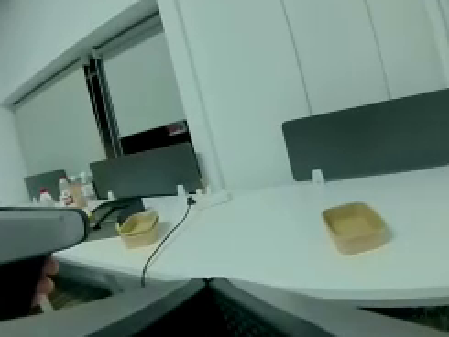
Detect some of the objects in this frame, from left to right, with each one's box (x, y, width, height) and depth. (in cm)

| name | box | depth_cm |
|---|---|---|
| dark grey desk divider | [24, 170, 44, 31] | 203.3 |
| dark grey desk divider | [92, 143, 110, 57] | 136.0 |
| brown rectangular container | [323, 203, 67, 52] | 61.1 |

